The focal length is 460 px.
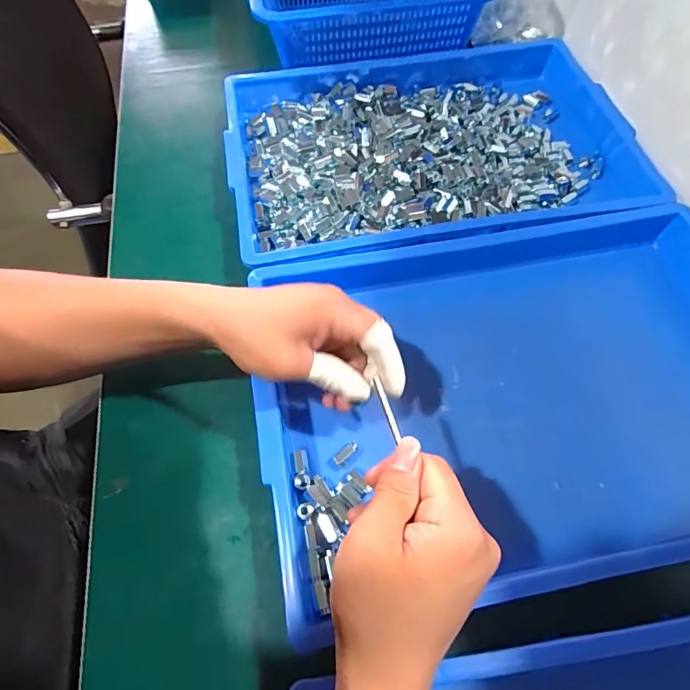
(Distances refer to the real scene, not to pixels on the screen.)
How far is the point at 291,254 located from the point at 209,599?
28.2cm

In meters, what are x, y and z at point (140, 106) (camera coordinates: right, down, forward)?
(-0.260, -0.304, 0.581)

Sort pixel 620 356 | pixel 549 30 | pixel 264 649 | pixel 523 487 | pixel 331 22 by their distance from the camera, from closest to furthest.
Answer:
pixel 264 649, pixel 523 487, pixel 620 356, pixel 331 22, pixel 549 30

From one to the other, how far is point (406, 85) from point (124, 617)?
0.62m

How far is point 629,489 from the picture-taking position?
35.4 cm

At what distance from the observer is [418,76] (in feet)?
1.89

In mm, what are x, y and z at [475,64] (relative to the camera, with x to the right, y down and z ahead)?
(161, -346, 566)

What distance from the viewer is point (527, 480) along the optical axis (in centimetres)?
35.6

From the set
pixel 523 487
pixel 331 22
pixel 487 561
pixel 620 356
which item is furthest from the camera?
pixel 331 22

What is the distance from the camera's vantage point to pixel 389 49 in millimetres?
579

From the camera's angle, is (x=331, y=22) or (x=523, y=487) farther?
(x=331, y=22)

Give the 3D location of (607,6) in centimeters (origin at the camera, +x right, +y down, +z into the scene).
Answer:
(28.1, -36.2, 49.3)

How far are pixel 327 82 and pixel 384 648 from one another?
1.875 ft

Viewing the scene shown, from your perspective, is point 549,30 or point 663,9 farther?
point 549,30

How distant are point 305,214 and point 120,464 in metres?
0.29

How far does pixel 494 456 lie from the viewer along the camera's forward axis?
364 mm

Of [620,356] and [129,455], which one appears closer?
[129,455]

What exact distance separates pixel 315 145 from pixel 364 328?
0.29 metres

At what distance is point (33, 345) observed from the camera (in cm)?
32.1

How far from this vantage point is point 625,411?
39.2 cm

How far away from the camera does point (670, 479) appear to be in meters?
0.36

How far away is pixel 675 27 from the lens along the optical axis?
0.43 metres

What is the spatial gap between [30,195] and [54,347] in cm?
181.8
